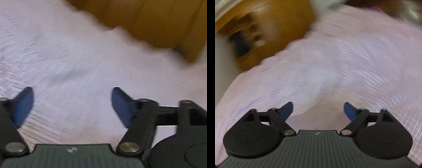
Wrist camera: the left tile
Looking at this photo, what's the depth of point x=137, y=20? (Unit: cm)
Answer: I'd say 315.3 centimetres.
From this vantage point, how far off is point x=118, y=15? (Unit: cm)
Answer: The depth is 314.0 centimetres.
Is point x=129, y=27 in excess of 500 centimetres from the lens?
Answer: no
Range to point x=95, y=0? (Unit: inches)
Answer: The depth is 127.1 inches.
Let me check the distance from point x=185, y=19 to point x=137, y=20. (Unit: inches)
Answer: 35.4 inches or so.
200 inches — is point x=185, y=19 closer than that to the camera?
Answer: yes
